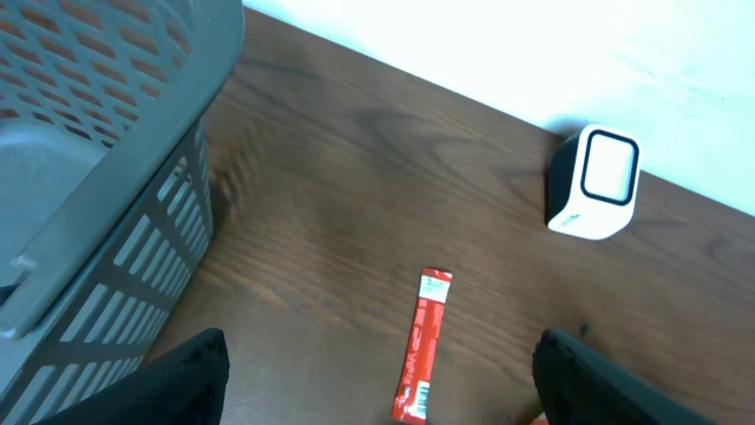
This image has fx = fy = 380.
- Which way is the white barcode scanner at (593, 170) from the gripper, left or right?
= right
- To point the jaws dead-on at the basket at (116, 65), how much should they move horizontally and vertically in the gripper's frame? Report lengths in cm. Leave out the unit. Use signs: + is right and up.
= [-17.3, 5.0]
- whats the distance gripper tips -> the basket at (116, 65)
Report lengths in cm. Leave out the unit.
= 26.4
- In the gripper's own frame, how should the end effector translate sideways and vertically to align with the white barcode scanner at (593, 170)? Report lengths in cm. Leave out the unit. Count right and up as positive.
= [25.3, -8.2]
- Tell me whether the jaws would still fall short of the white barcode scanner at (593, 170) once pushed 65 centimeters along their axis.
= Nope.
